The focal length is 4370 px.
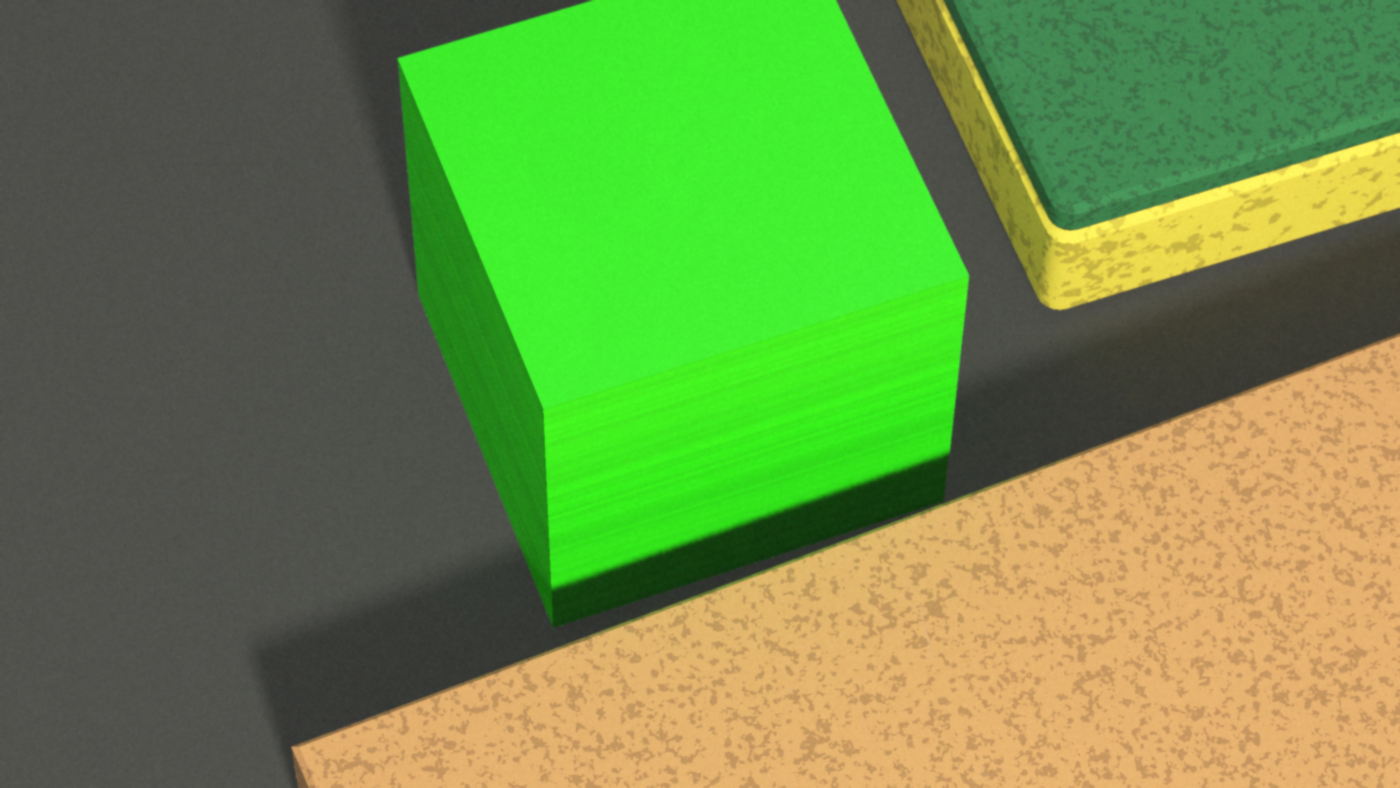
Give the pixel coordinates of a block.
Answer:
(681, 287)

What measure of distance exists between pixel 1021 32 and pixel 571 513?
9.8cm

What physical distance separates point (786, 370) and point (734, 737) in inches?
1.81

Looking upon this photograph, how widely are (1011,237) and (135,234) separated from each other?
0.400 feet

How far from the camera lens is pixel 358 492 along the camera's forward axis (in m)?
0.59

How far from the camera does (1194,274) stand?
0.61 m

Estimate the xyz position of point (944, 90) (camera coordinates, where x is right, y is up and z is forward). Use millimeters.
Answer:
(35, 43, 617)

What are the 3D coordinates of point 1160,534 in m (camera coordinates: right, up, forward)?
(0.059, -0.018, 0.557)

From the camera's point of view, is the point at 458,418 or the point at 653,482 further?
the point at 458,418

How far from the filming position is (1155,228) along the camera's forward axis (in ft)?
1.94

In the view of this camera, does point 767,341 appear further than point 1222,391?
No

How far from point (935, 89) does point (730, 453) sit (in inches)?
3.53

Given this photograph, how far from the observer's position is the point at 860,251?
0.54m

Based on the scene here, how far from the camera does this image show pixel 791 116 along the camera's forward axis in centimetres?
55.2

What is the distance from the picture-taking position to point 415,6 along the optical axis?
629 millimetres

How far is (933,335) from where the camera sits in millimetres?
548

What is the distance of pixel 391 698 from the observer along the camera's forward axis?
57.1 centimetres
